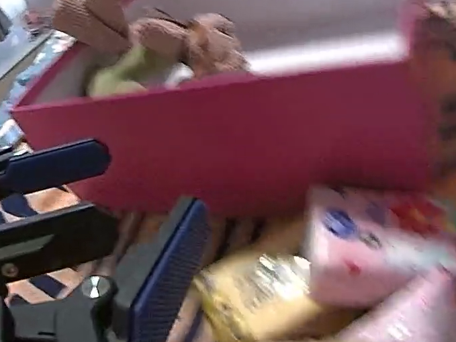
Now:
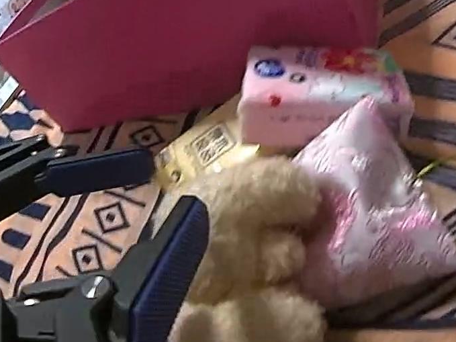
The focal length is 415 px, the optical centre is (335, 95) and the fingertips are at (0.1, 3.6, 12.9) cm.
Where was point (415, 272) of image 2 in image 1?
out of view
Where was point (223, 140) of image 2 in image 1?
[278, 279]
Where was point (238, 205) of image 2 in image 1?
out of view
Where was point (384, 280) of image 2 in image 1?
out of view
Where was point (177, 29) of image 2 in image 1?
[231, 150]
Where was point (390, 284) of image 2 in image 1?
out of view
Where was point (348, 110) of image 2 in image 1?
[419, 278]
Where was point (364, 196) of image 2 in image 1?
out of view
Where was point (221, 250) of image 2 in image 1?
out of view
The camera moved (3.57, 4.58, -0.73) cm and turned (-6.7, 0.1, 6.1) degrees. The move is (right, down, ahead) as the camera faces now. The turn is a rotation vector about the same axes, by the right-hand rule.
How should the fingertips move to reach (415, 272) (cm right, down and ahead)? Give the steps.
Same point in image 1: out of view, so can't triangulate
Depth ≈ 12.9 cm
Right of the camera ≈ 2.7 cm
Down from the camera ≈ 6.0 cm
From the fingertips = (right, down, depth) - fingertips = (2.7, 6.0, 12.9) - (0.1, 3.6, 12.9) = (2.6, 2.4, 0.0) cm
Between the fingers? no
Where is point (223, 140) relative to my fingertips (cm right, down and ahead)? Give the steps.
Same point in image 1: (278, 279)
Lens distortion: too large to triangulate
Depth ≈ 19.9 cm
Right of the camera = (x - centre x) × depth / focal length = (223 - 335) × 19.9 / 415 = -5.4 cm
Down from the camera = (y - centre y) × depth / focal length = (140 - 95) × 19.9 / 415 = 2.2 cm
From the fingertips = (right, down, depth) - fingertips = (-5.4, 2.2, 19.9) - (0.1, 3.6, 12.9) = (-5.5, -1.4, 7.0) cm
Between the fingers? no
